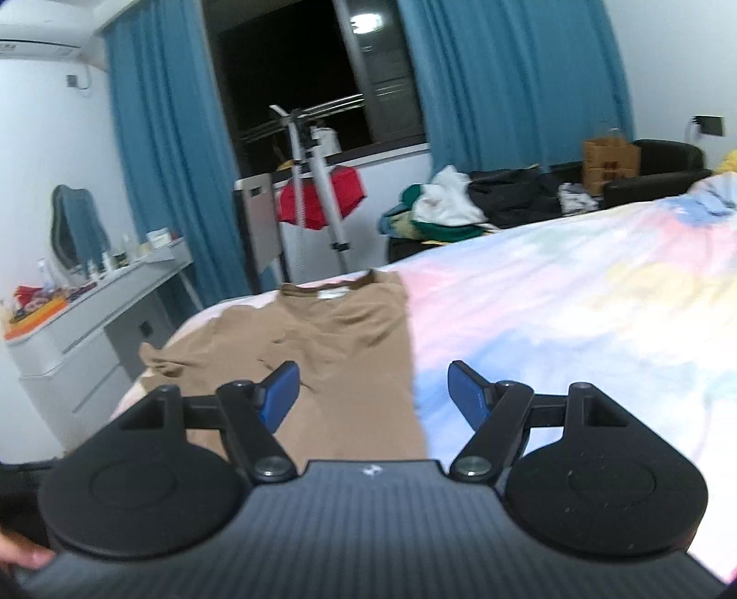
Input: Point to the bed.
Output: 576,295
Input: Checking: how far is point 502,89 from point 384,208?
Output: 95 cm
Input: Which is closer to where the photo was taken from, point 213,360 or the dresser?
Output: Point 213,360
